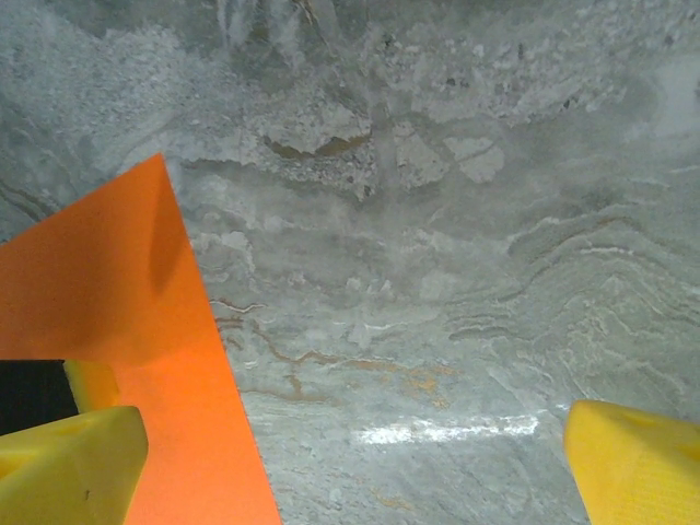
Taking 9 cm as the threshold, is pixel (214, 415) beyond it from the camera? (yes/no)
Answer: Yes
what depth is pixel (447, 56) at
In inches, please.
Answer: 4.6 in
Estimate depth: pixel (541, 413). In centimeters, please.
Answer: 12.2 cm
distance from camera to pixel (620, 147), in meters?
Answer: 0.102 m
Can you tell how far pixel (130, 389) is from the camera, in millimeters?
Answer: 204 mm
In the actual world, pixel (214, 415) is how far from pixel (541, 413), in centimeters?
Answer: 13.0 cm
